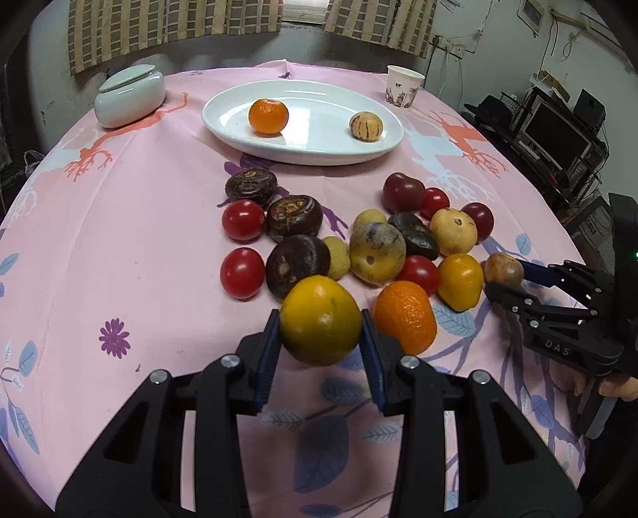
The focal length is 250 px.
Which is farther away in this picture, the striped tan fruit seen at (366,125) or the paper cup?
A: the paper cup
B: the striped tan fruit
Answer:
A
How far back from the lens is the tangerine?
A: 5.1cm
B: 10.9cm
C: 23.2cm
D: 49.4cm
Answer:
C
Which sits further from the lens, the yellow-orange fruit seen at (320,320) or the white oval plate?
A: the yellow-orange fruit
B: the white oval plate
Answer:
B
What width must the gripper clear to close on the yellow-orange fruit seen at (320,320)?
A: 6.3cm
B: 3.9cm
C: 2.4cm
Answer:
B
